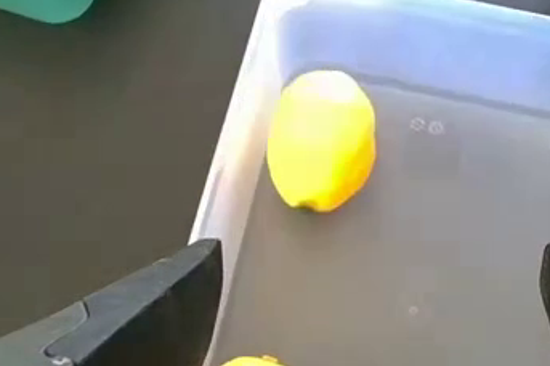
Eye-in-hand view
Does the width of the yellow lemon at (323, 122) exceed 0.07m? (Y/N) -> N
